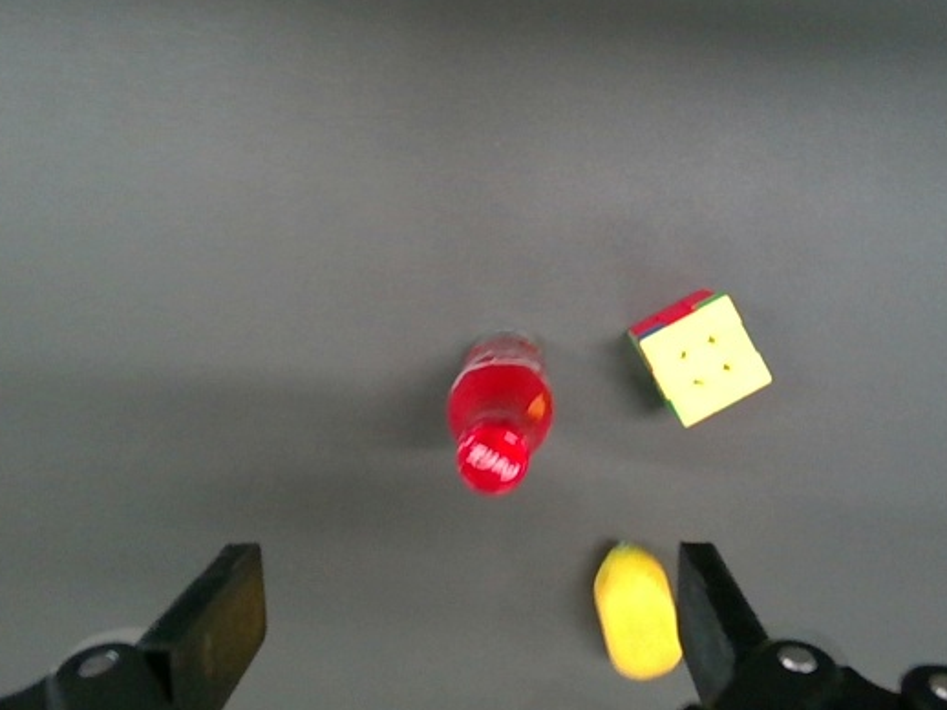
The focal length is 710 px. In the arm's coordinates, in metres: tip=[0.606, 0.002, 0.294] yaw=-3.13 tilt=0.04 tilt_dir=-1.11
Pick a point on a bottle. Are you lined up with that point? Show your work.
Bottle: at (501, 394)
Where the gripper would land: (489, 423)
Offset right in the picture ≈ 0.003 m
Offset up in the picture ≈ 0.003 m
Picture right, in the arm's axes = (cos(yaw), sin(yaw)) = (cos(-3.13), sin(-3.13)) = (-1.000, -0.012)
Picture up, in the arm's axes = (-sin(yaw), cos(yaw)) = (0.012, -1.000)
Move = offset right × picture right + offset up × picture up = 0.003 × (-1.000, -0.012) + 0.003 × (0.012, -1.000) = (-0.003, -0.003) m
New position = tip + move = (0.606, 0.002) + (-0.003, -0.003) = (0.603, -0.001) m
Length of the move = √((-0.003)² + (-0.003)²) = 0.004 m
Lined up (within 0.02 m)? 0.004 < 0.02, so yes
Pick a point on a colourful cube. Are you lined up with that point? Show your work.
Colourful cube: at (701, 354)
Where the gripper would land: (489, 423)
Offset right in the picture ≈ 0.113 m
Offset up in the picture ≈ 0.005 m
Picture right, in the arm's axes = (cos(yaw), sin(yaw)) = (cos(-3.13), sin(-3.13)) = (-1.000, -0.012)
Picture up, in the arm's axes = (-sin(yaw), cos(yaw)) = (0.012, -1.000)
Move = offset right × picture right + offset up × picture up = 0.113 × (-1.000, -0.012) + 0.005 × (0.012, -1.000) = (-0.113, -0.006) m
New position = tip + move = (0.606, 0.002) + (-0.113, -0.006) = (0.493, -0.004) m
Length of the move = √((-0.113)² + (-0.006)²) = 0.113 m
Lined up (within 0.02 m)? 0.113 ≥ 0.02, so no
